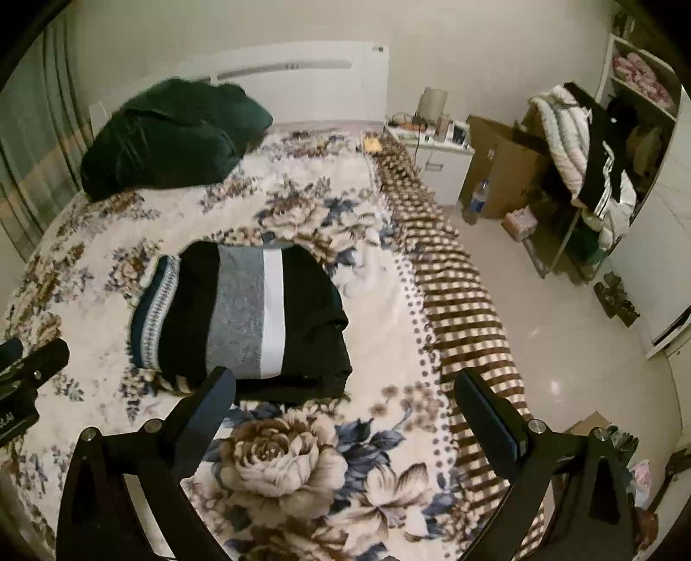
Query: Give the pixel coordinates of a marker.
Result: marker not found
